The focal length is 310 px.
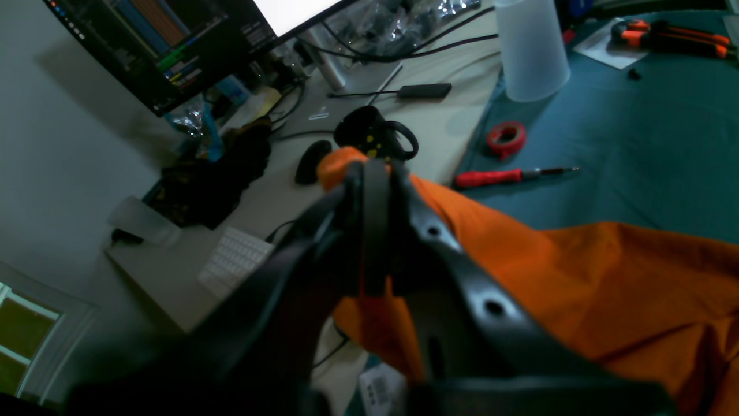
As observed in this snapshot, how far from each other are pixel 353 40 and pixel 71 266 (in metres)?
1.145

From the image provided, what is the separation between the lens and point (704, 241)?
0.240m

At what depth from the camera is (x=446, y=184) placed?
447mm

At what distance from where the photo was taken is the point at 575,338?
23.5cm

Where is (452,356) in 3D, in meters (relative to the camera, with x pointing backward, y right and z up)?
(-0.069, 0.017, -0.032)

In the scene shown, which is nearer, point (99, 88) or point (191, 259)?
point (191, 259)

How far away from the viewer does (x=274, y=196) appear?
2.197ft

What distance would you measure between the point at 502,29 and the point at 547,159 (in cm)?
17.7

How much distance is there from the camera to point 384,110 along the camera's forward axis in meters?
0.645

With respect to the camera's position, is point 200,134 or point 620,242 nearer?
point 620,242

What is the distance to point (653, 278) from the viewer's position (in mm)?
246

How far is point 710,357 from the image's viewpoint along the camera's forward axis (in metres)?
0.206

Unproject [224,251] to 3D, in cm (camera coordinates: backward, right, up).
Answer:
(-65.0, -31.5, -8.3)

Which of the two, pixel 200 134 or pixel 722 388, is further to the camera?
pixel 200 134

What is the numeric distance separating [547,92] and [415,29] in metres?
0.406

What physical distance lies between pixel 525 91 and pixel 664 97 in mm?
154

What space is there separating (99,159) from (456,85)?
3.755 feet

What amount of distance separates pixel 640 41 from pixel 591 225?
0.279m

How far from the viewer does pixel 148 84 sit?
0.681m

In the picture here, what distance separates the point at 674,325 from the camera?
224mm

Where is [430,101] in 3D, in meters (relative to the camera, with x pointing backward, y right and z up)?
(-0.581, 0.101, 0.204)

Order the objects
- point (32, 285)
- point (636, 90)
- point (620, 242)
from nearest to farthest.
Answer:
point (620, 242) → point (636, 90) → point (32, 285)

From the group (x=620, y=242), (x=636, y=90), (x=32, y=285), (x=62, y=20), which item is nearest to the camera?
(x=620, y=242)
